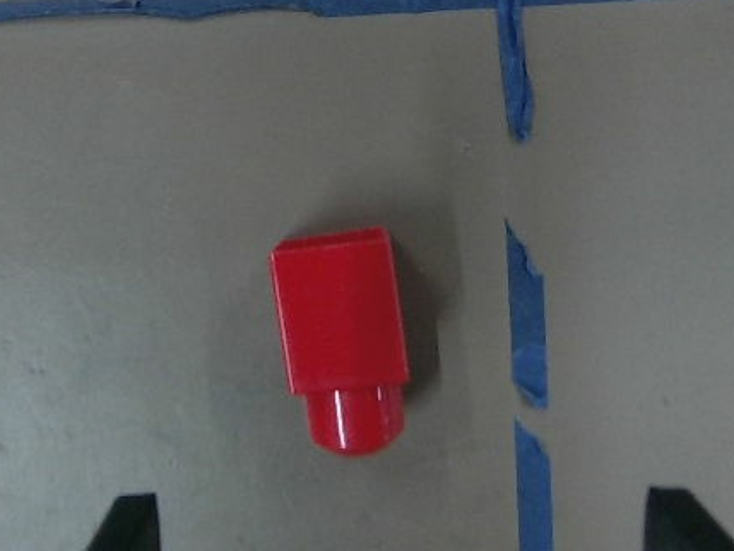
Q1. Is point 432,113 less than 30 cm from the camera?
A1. Yes.

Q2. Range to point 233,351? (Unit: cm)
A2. 23.5

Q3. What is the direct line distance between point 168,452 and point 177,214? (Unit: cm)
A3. 7.1

